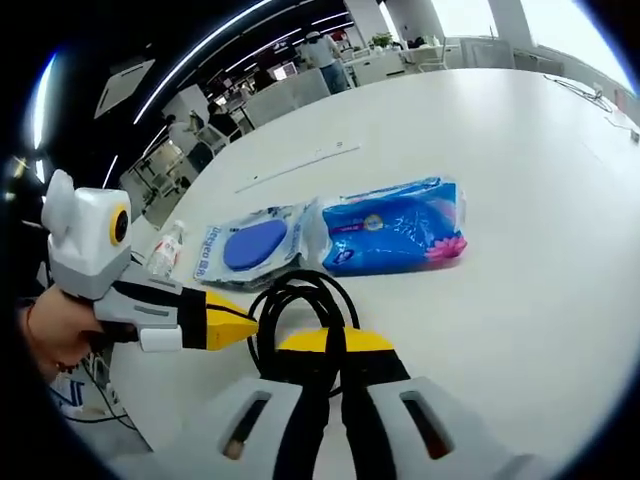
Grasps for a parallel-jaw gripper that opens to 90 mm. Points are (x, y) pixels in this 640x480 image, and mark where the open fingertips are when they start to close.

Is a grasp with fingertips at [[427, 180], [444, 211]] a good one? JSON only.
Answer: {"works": false, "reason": "slips"}

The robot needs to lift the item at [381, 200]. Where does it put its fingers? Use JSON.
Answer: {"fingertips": [[361, 199], [366, 233]]}

